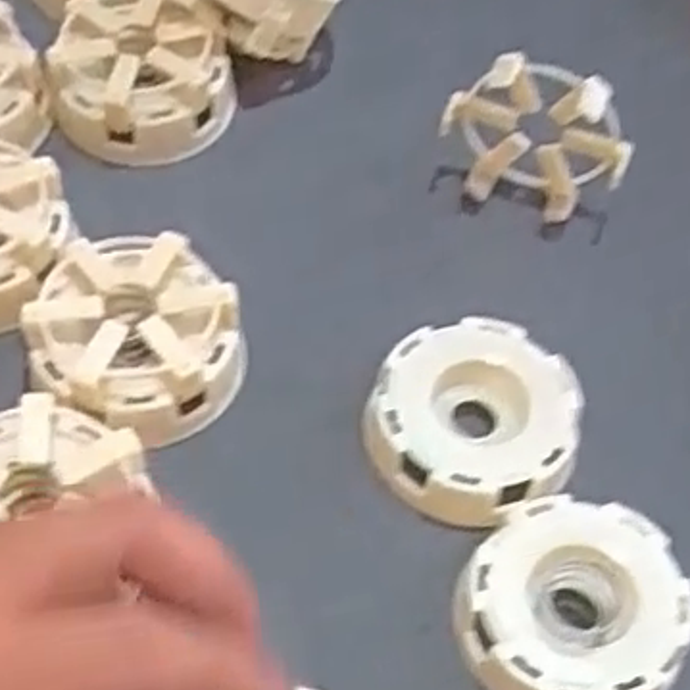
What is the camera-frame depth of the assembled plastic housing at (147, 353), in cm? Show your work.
Edge pixels: (23, 339), (245, 341)
True size parallel to the image plane ≈ 7.1 cm
Size in the image = √((245 − 23)² + (341 − 339)²) = 222 px
Focal length ≈ 1170 px
Distance from the camera = focal length × true size / size in the image = 1170 × 7.1 / 222 = 37.4 cm
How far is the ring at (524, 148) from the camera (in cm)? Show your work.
Edge pixels: (439, 133), (623, 134)
True size parallel to the image plane ≈ 6.4 cm
Size in the image = √((623 − 439)² + (134 − 133)²) = 184 px
Distance from the camera = focal length × true size / size in the image = 1170 × 6.4 / 184 = 40.7 cm
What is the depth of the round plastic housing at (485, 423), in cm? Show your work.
Edge pixels: (361, 422), (581, 422)
True size parallel to the image plane ≈ 6.9 cm
Size in the image = 581 − 361 = 220 px
Distance from the camera = focal length × true size / size in the image = 1170 × 6.9 / 220 = 36.7 cm
